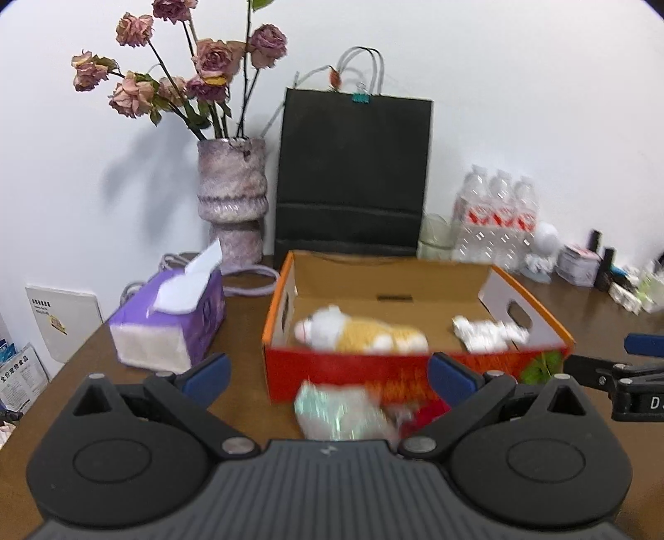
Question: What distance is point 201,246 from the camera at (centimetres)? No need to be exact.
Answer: 67

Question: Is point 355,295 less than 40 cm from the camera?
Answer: no

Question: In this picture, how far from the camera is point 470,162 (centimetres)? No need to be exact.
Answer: 58

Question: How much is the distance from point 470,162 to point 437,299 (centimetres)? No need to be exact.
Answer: 32

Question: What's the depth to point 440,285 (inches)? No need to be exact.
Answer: 19

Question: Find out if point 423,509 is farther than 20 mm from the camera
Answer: yes

